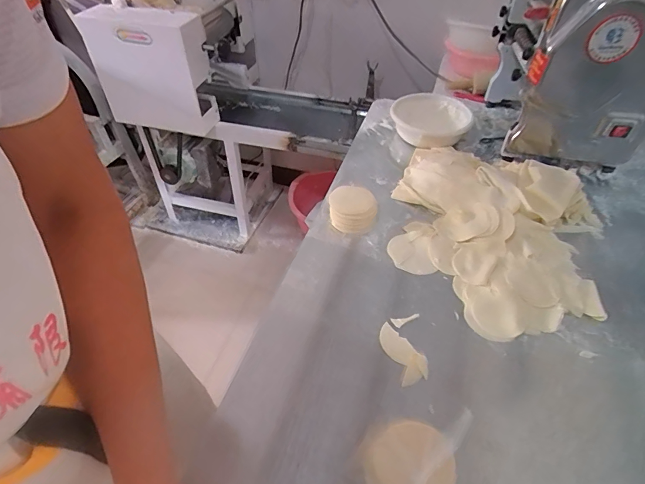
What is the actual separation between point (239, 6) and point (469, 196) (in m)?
1.170

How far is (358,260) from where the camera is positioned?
0.692 m

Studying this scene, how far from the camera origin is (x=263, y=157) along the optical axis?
2.030m

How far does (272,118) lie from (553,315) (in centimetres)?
134.3

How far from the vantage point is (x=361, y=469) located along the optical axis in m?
0.416

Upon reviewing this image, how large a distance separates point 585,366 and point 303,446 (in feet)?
1.359

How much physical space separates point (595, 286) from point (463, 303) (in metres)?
0.230

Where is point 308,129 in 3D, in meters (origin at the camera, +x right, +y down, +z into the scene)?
(-0.061, -0.484, 1.691)

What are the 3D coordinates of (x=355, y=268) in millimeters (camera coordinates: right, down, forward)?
(57, 45, 675)

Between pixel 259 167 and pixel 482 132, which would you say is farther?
pixel 259 167

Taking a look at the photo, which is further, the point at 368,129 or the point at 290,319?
the point at 368,129

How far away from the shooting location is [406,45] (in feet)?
3.986

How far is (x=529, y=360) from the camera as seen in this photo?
0.567m

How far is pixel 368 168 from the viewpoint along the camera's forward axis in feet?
2.938

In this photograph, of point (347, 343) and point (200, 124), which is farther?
point (200, 124)

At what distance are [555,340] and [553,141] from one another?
1.580 ft

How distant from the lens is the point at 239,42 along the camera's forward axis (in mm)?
1490

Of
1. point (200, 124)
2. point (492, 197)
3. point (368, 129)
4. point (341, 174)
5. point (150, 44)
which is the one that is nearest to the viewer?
point (492, 197)

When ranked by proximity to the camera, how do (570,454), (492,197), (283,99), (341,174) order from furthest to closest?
(283,99) → (341,174) → (492,197) → (570,454)

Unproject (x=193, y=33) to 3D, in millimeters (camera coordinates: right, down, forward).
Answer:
(-388, -628, 1181)

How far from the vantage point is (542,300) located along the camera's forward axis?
2.043ft

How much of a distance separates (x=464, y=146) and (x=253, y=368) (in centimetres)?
77.4

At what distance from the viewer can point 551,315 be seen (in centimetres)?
61.2
